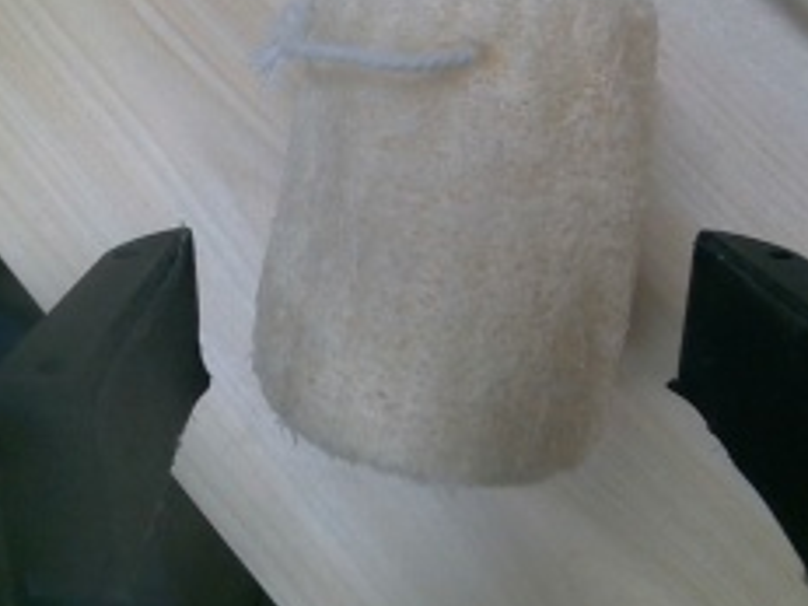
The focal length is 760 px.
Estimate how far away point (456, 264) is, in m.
0.111
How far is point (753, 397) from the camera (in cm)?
8.5
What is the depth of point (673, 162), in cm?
15.4
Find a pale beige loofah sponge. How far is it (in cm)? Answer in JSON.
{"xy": [456, 222], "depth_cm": 11.1}
